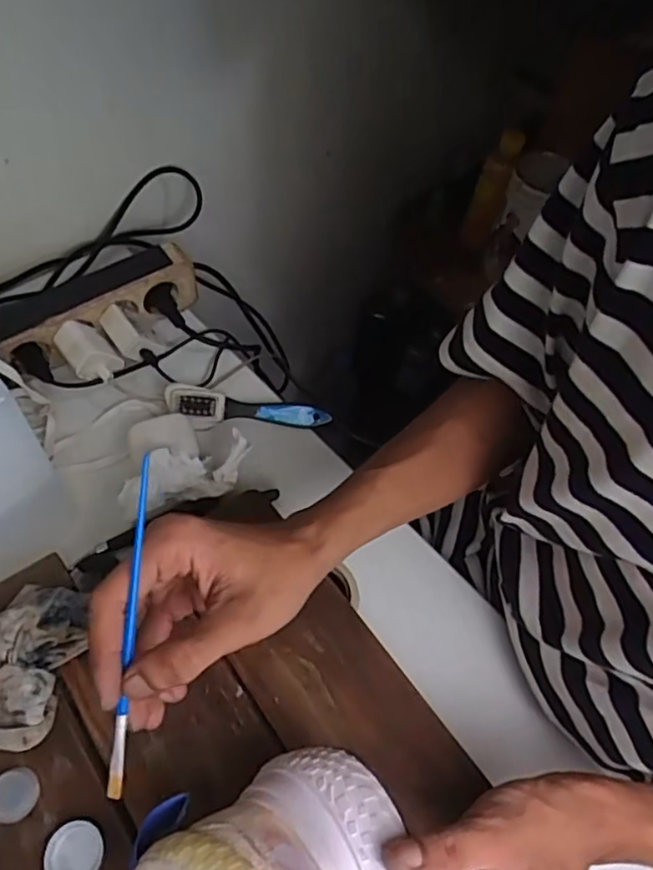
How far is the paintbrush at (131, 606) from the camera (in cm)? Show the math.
Edges: (146, 454), (113, 801)
Actual size across the view ≈ 16.8 cm
Size in the image = sqrt((146 - 113)^2 + (801 - 454)^2) = 349 px
Focal length ≈ 620 px
Distance = focal length * actual size / size in the image = 620 * 16.8 / 349 = 29.8 cm
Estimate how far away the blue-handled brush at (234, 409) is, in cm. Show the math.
Edges: (165, 398), (331, 421)
Actual size across the view ≈ 14.9 cm
Size in the image = sqrt((331 - 165)^2 + (421 - 398)^2) = 168 px
Distance = focal length * actual size / size in the image = 620 * 14.9 / 168 = 55.0 cm
